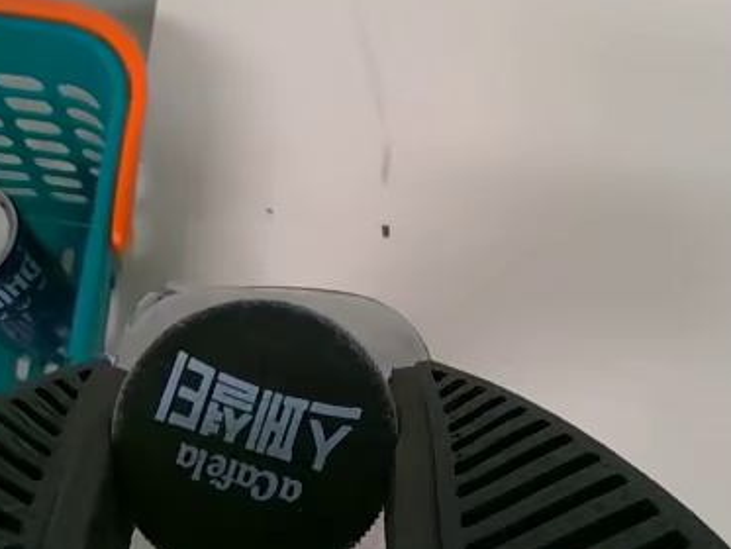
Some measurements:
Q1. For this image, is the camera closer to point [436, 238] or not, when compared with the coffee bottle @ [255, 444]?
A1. no

